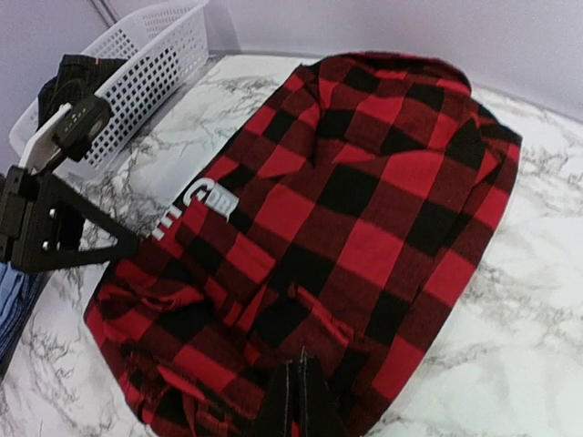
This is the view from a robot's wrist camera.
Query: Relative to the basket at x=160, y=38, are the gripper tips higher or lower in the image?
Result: lower
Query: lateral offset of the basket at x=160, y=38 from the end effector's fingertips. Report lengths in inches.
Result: 6.3 inches to the left
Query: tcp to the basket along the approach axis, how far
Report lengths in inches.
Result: roughly 13.7 inches
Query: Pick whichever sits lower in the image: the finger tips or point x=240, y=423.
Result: point x=240, y=423
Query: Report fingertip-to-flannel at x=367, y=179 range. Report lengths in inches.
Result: roughly 7.0 inches
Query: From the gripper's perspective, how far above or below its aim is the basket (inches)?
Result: 5.7 inches up
